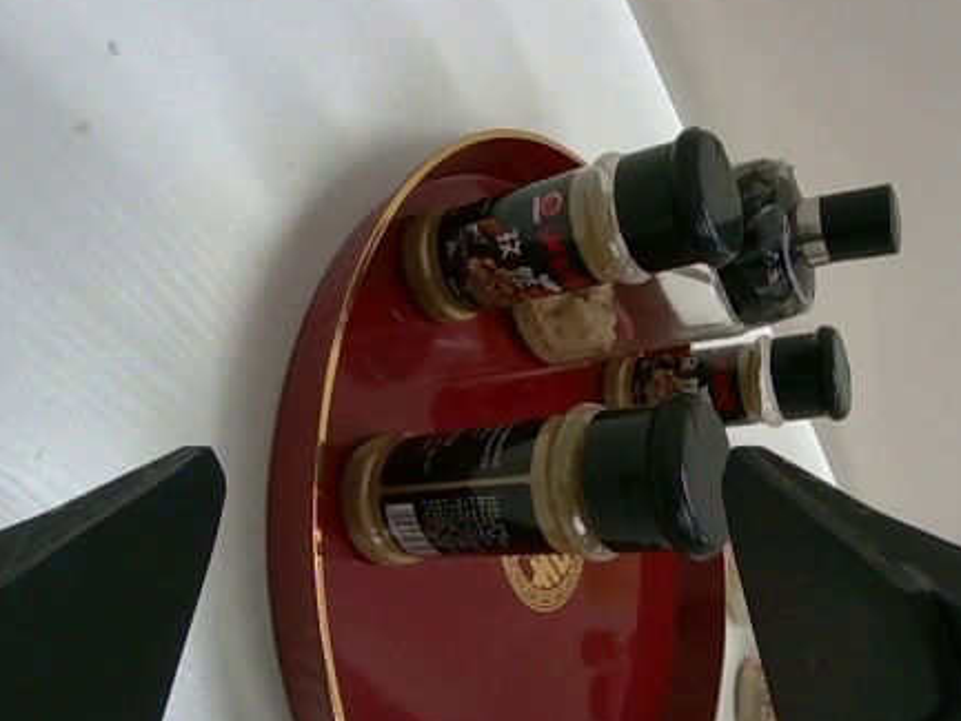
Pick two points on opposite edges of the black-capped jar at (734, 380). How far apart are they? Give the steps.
True span ≈ 10.7 cm
Edge pixels: (604, 391), (849, 372)
Span in pixels = √((849 − 604)² + (391 − 372)²) = 246 px
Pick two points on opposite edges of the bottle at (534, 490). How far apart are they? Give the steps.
True span ≈ 3.4 cm
Edge pixels: (533, 423), (536, 554)
Span in pixels = √((536 − 533)² + (554 − 423)²) = 131 px
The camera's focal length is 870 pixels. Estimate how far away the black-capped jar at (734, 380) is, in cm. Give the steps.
Depth = focal length × true span / span in pixels = 870 × 10.7 / 246 = 37.8 cm
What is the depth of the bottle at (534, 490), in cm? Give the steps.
Depth = focal length × true span / span in pixels = 870 × 3.4 / 131 = 22.6 cm
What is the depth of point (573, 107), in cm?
43.5
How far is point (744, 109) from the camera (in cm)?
59.8
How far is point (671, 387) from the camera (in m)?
0.39
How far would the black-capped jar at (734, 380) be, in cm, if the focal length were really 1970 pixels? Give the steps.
Depth = focal length × true span / span in pixels = 1970 × 10.7 / 246 = 85.7 cm
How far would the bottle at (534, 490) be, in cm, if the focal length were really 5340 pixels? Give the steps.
Depth = focal length × true span / span in pixels = 5340 × 3.4 / 131 = 138.6 cm
